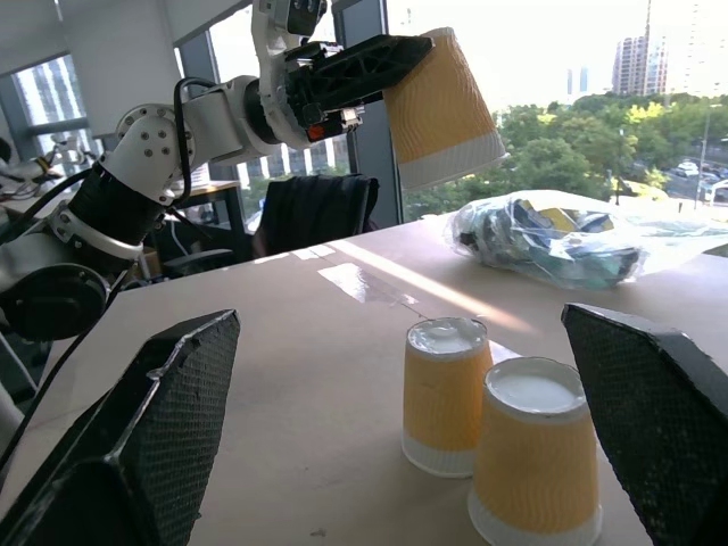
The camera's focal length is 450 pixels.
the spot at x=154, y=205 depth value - 336 mm
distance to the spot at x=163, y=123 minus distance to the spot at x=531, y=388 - 90 mm
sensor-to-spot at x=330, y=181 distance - 1207 mm
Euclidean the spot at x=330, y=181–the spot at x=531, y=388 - 1034 mm
